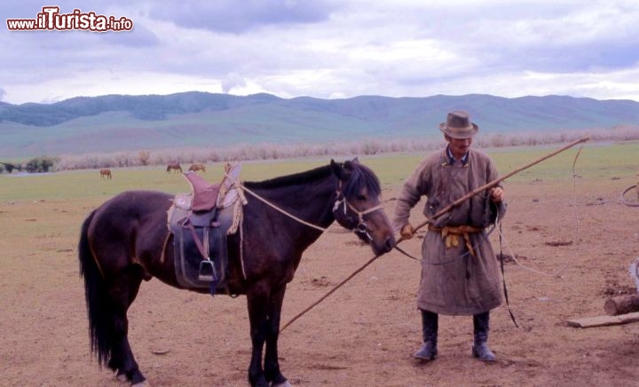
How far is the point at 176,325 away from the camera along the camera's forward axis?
26.0ft

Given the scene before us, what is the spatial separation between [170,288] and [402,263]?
11.3 ft

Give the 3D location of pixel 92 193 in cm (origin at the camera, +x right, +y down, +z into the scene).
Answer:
(-897, 2, 2905)

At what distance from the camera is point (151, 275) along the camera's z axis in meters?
6.32

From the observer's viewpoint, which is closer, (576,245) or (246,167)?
(576,245)

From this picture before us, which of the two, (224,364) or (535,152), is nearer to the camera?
(224,364)

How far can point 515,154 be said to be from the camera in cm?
4938

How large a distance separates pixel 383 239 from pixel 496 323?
2588 millimetres

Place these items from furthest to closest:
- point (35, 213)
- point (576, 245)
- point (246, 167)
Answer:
point (246, 167) > point (35, 213) > point (576, 245)

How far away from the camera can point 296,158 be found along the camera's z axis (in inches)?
2569

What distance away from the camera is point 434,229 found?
621 centimetres

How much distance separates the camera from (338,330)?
24.5 feet

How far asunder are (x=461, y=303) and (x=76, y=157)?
7093 cm

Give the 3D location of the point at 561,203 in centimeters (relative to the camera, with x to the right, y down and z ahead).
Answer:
(577, 24, 1753)

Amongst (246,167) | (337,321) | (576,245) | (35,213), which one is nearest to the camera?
(337,321)

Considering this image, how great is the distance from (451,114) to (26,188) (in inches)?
1257

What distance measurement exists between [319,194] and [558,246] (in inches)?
280

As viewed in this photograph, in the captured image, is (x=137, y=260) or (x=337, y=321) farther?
(x=337, y=321)

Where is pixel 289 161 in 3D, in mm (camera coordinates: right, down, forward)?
(-2308, -2446, 57031)

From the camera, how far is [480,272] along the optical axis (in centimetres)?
612

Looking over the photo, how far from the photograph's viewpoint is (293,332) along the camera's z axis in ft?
24.6

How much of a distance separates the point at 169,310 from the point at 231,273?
10.4 feet

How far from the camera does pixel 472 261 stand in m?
6.14
